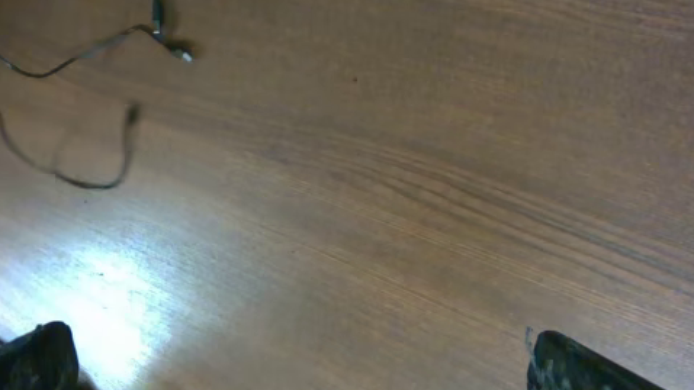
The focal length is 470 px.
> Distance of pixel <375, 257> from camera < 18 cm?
No.
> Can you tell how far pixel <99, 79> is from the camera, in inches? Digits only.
19.2
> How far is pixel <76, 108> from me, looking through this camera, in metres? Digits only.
0.497
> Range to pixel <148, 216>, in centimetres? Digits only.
46.8
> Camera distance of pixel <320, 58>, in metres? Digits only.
0.415
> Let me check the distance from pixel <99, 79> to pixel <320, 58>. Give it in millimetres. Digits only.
256
